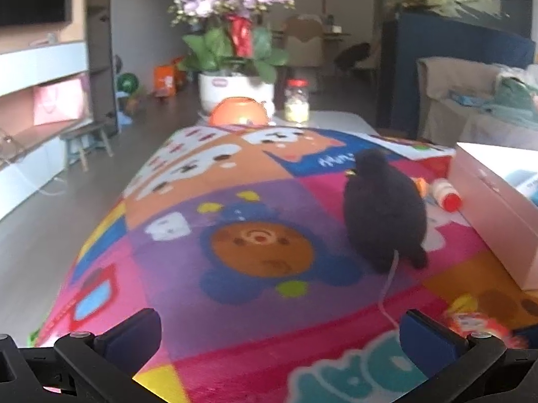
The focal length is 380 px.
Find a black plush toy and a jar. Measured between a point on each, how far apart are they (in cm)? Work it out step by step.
Black plush toy: at (384, 213), depth ≈ 26.9 cm
Jar: at (296, 99), depth ≈ 122.2 cm
Gap across the image ≈ 39.9 cm
Depth gap = 122.2 − 26.9 = 95.3 cm
Distance = √(gap across the image² + depth gap²) = √(39.9² + 95.3²) = 103.3 cm
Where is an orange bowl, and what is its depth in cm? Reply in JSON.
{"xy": [240, 112], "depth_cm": 89.2}
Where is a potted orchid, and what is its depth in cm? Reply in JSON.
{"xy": [235, 39], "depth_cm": 110.7}
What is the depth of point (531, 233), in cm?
25.3
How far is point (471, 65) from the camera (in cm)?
175.0
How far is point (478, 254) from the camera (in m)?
0.316
